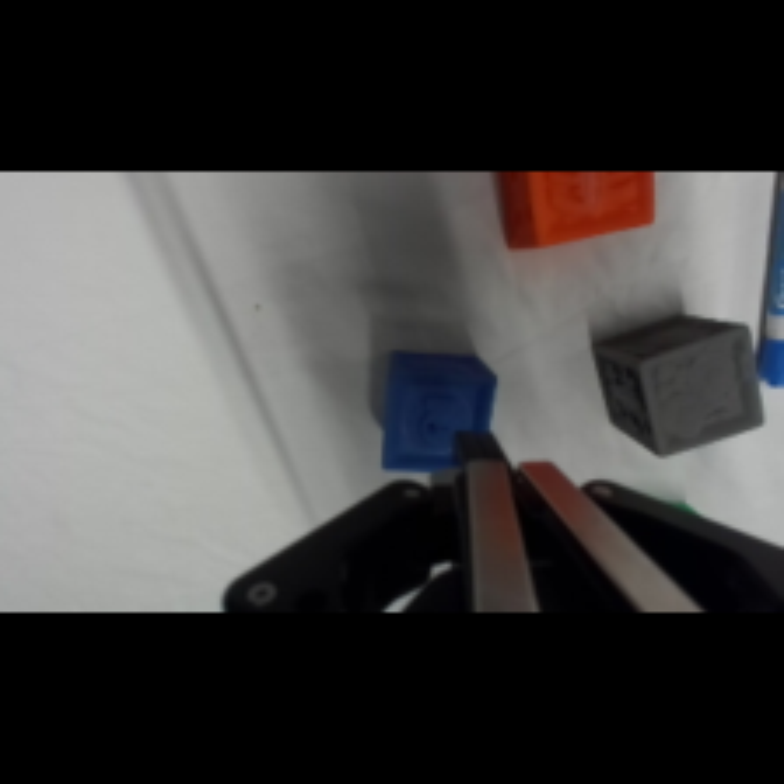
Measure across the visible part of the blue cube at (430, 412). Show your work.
Physical size ≈ 5.6 cm
Edge pixels: (383, 410), (491, 416)
Size in the image = √((491 - 383)² + (416 - 410)²) = 108 px
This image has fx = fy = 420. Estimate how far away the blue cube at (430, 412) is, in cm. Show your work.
Depth = focal length × physical size / size in the image = 420 × 5.6 / 108 = 21.8 cm
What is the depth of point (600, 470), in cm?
27.9
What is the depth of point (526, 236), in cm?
20.7
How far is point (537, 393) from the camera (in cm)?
26.5
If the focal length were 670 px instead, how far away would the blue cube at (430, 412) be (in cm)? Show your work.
Depth = focal length × physical size / size in the image = 670 × 5.6 / 108 = 34.7 cm
